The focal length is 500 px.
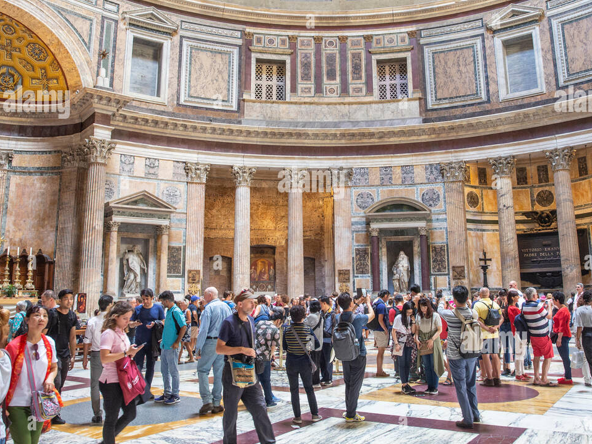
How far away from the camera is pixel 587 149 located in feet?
69.2

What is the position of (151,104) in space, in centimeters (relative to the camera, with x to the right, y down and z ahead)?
(-595, -486, 2083)

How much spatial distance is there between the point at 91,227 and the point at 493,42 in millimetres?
17969

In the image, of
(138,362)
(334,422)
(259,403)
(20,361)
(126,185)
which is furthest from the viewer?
(126,185)

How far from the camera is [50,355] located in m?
4.34

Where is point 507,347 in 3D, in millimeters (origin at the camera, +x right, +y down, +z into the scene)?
(4227, 2498, 9930)

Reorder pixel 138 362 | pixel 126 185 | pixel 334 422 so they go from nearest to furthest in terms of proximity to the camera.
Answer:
pixel 334 422 < pixel 138 362 < pixel 126 185

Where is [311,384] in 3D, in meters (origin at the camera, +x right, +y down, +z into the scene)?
(0.20, 2.04, 6.33)

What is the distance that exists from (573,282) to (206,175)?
15117mm

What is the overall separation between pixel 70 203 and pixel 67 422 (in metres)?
14.5

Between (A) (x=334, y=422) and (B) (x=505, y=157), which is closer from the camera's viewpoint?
(A) (x=334, y=422)

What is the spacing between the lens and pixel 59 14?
762 inches

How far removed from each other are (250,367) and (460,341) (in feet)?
8.57

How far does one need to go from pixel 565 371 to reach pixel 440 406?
3.41 metres

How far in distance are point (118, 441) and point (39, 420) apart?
188 centimetres

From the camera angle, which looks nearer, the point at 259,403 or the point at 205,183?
the point at 259,403

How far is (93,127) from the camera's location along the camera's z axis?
738 inches

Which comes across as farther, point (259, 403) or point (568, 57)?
point (568, 57)

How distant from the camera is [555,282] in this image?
2155cm

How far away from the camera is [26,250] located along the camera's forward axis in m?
19.2

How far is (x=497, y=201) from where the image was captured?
68.7 ft

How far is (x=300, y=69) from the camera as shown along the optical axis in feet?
74.9

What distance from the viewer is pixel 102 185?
733 inches
